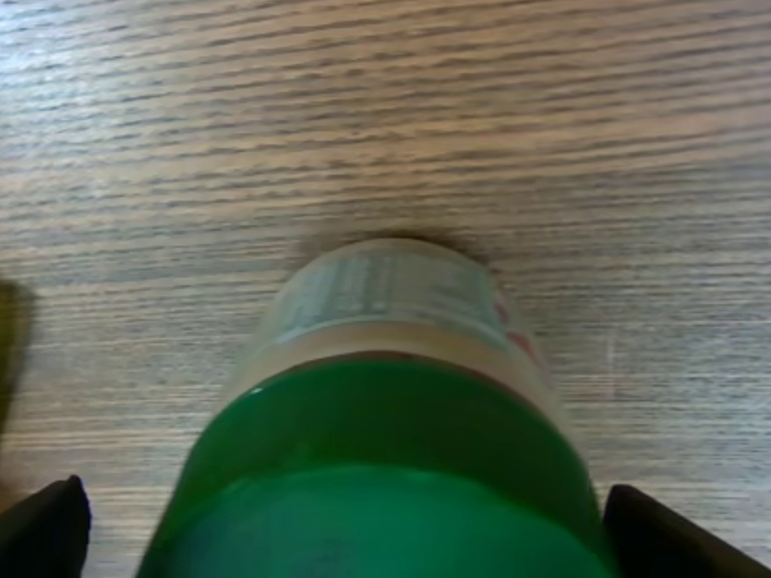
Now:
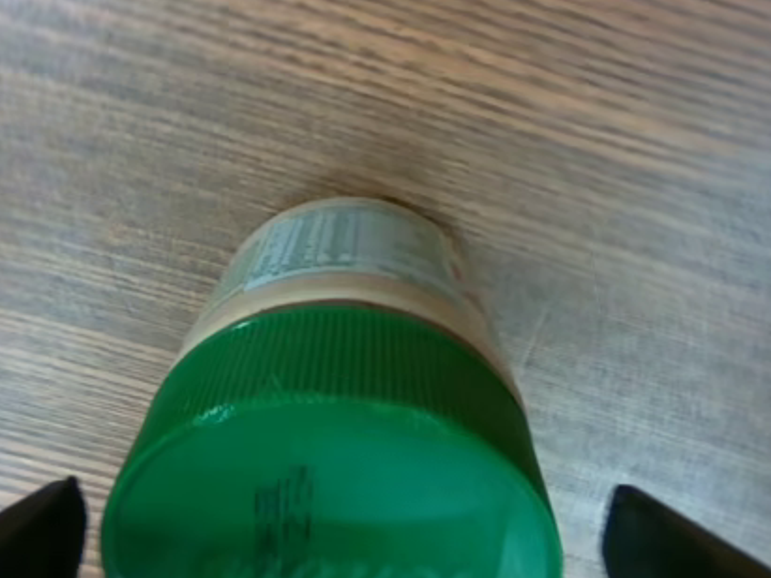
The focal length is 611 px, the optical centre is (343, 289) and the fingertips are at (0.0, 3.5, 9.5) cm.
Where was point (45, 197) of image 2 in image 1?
[112, 382]
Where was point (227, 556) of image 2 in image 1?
out of view
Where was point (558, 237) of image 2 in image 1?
[591, 265]
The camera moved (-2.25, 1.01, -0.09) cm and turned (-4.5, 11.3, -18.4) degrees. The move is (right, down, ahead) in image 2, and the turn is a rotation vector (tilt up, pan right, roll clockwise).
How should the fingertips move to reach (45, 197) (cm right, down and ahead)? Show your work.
Match in image 1: (112, 382)
Lens distortion: small
Without the rotation = (112, 382) rotated by (4.5, -11.3, 18.4) degrees = (-48, 235)
Disparity in x = -48 − 45 = -93 px
Pixels from centre = -48 − 343 = -391 px
Depth = (focal length × move right − pixels from centre × move ahead) ÷ disparity = (611 × (-2.25) − (-391) × (-0.09)) ÷ (-93) = (-1374.75 − 35.19) ÷ (-93) = -1409.94 ÷ (-93) = 15.2 cm
Right of the camera = (x − centre x) × depth ÷ focal length = (45 − 343) × 15.2 ÷ 611 = -7.4 cm
Down from the camera = (y − centre y) × depth ÷ focal length = (197 − 289) × 15.2 ÷ 611 = -2.3 cm
Offset = (right, down, depth) − fingertips = (-7.4, -2.3, 15.2) − (0.0, 3.5, 9.5) = (-7.4, -5.8, 5.7) cm
Between the fingers? no
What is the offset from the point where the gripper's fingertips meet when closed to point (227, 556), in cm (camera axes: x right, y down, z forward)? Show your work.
Match in image 1: out of view, so can't triangulate
Estimated depth ≈ 8.4 cm
Right of the camera = (x − centre x) × depth ÷ focal length = (227 − 343) × 8.4 ÷ 611 = -1.6 cm
Down from the camera = (y − centre y) × depth ÷ focal length = (556 − 289) × 8.4 ÷ 611 = 3.7 cm
Offset = (right, down, depth) − fingertips = (-1.6, 3.7, 8.4) − (0.0, 3.5, 9.5) = (-1.6, 0.2, -1.1) cm
Between the fingers? yes
